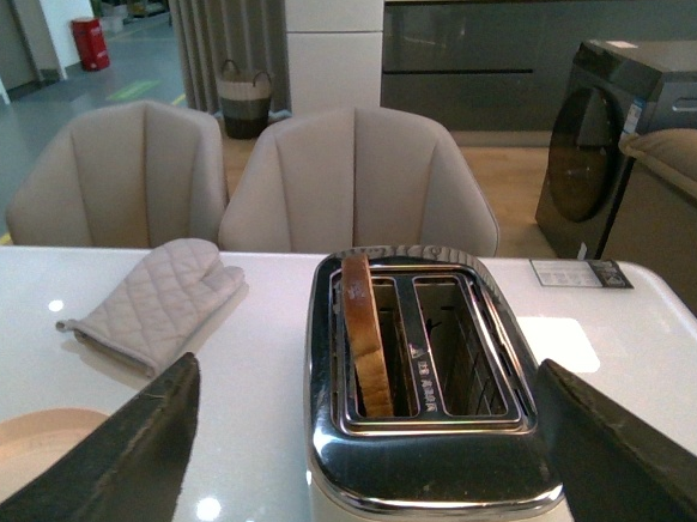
To point right at the toaster, I need to shift fifty-eight millimetres right and one hundred forty-seven millimetres down.
Seen from the camera, the toaster lies at a depth of two hundred forty-eight millimetres.
The gap from the gripper tips to the bread is around two hundred five millimetres.
